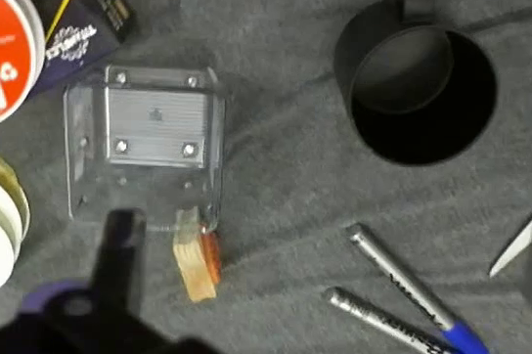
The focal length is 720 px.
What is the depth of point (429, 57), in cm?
47.8
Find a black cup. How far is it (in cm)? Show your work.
Position in the image: (416, 77)
Edge pixels: (363, 9), (460, 151)
Apparent span = √((460 − 363)² + (151 − 9)²) = 172 px
True span ≈ 11.2 cm
Distance from the camera = focal length × true span / apparent span = 720 × 11.2 / 172 = 46.9 cm
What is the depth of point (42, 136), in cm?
54.8
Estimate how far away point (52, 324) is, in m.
0.110
